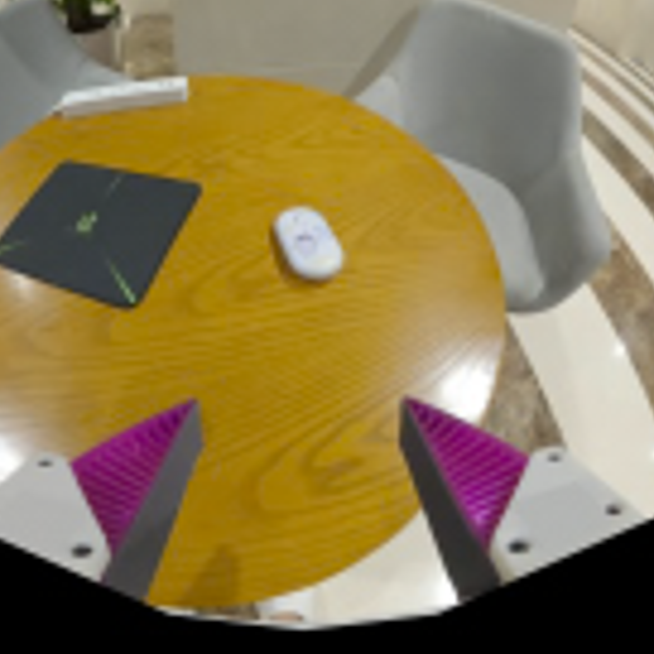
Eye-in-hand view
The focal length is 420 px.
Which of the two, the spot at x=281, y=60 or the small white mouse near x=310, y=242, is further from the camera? The spot at x=281, y=60
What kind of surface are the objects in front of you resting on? They are resting on a round wooden table.
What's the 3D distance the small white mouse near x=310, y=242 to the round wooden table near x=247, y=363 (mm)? 146 mm
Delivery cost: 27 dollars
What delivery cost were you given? The delivery cost I was given is 27 dollars.
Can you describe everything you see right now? I see a round wood-grain table with a dark square mat marked in green, a small white rounded object and a long white item near the far edge. Grey chairs stand around it on a shiny striped floor, and part of a potted plant shows at the top left. My two gripper fingers, with purple ribbed parts, are at the bottom of the view.
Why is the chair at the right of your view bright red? It isn't red; it's grey.
